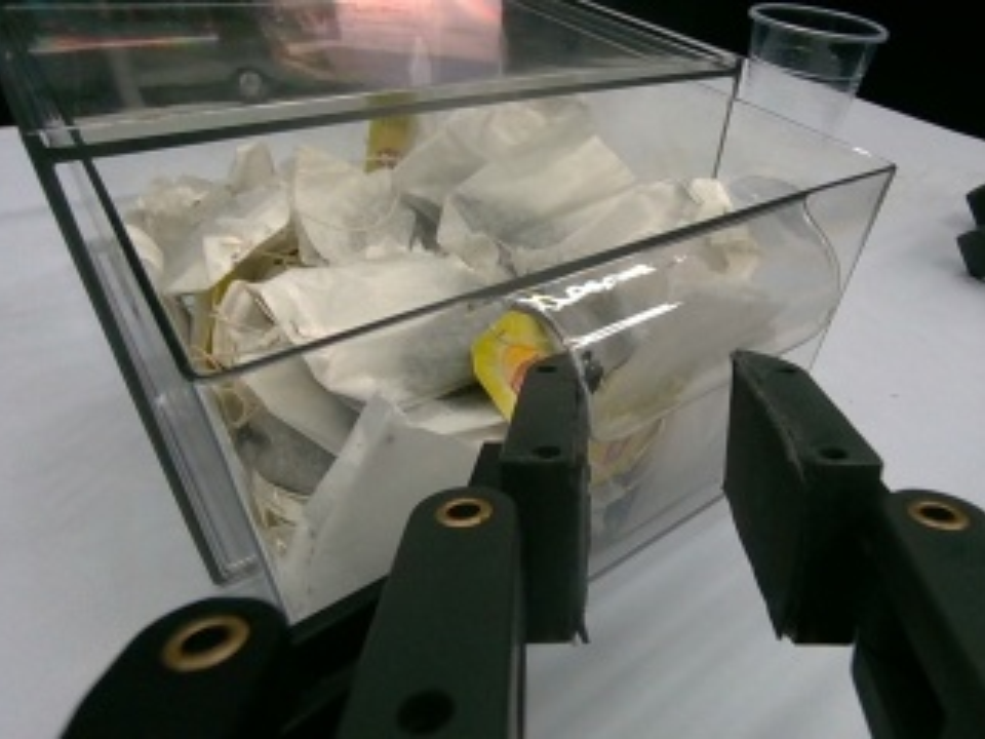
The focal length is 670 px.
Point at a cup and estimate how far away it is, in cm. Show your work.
Pixel: (814, 44)
Opposite edges: (751, 38), (860, 82)
Span in the image = √((860 − 751)² + (82 − 38)²) = 118 px
Actual span ≈ 6.0 cm
Distance from the camera = focal length × actual span ÷ span in the image = 670 × 6.0 ÷ 118 = 34.1 cm
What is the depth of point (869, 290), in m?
0.317
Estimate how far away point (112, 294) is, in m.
0.097
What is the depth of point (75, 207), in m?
0.086
